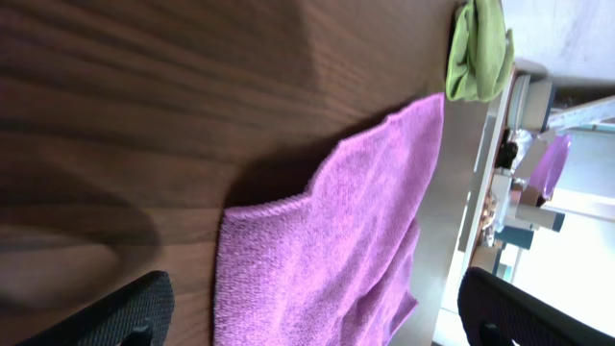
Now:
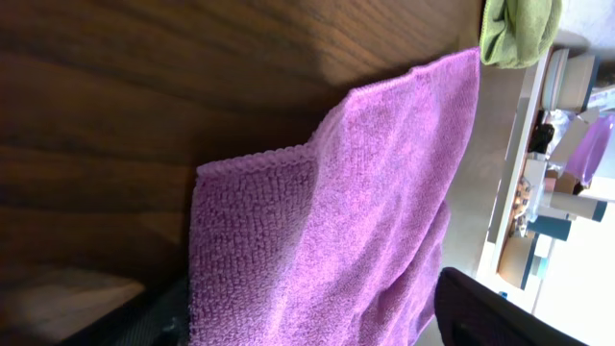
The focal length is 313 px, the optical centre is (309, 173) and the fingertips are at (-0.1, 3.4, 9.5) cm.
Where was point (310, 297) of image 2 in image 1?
[303, 302]
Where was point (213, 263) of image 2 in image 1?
[240, 280]
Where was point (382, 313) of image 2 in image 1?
[360, 316]
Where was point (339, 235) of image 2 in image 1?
[327, 253]
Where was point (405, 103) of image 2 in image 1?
[380, 146]
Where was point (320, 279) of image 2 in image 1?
[311, 288]
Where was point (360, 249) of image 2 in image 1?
[343, 263]
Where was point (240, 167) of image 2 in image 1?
[262, 213]
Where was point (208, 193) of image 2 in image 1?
[236, 230]
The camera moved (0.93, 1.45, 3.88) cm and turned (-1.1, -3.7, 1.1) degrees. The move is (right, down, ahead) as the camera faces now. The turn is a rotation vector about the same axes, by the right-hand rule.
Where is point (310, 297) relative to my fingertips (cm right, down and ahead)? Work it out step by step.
In image 1: (303, 302)
Lens distortion: small
Without the rotation = (303, 302) rotated by (1.1, 3.7, -1.1) degrees = (326, 295)
Disparity in x = 326 - 310 = 16 px
Pixels from centre = 326 - 309 = 17 px
Depth = (focal length * move right - pixels from centre * move ahead) / disparity = (313 * 0.93 - 17 * 3.88) / 16 = (291.09 - 65.96) / 16 = 225.13 / 16 = 14.1 cm
Right of the camera = (x - centre x) * depth / focal length = (310 - 309) * 14.1 / 313 = 0.0 cm
Down from the camera = (y - centre y) * depth / focal length = (297 - 173) * 14.1 / 313 = 5.6 cm
Offset = (right, down, depth) - fingertips = (0.0, 5.6, 14.1) - (-0.1, 3.4, 9.5) = (0.1, 2.2, 4.6) cm
Would closing now pinch that exact spot? no
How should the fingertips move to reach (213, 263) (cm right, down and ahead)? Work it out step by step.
In image 1: (240, 280)
Lens distortion: small
Without the rotation = (240, 280) rotated by (1.1, 3.7, -1.1) degrees = (263, 273)
Disparity in x = 263 - 213 = 50 px
Pixels from centre = 263 - 309 = -46 px
Depth = (focal length * move right - pixels from centre * move ahead) / disparity = (313 * 0.93 - (-46) * 3.88) / 50 = (291.09 - (-178.48)) / 50 = 469.57 / 50 = 9.4 cm
Right of the camera = (x - centre x) * depth / focal length = (213 - 309) * 9.4 / 313 = -2.9 cm
Down from the camera = (y - centre y) * depth / focal length = (263 - 173) * 9.4 / 313 = 2.7 cm
Offset = (right, down, depth) - fingertips = (-2.9, 2.7, 9.4) - (-0.1, 3.4, 9.5) = (-2.8, -0.7, -0.1) cm
Would closing now pinch that exact spot? maybe
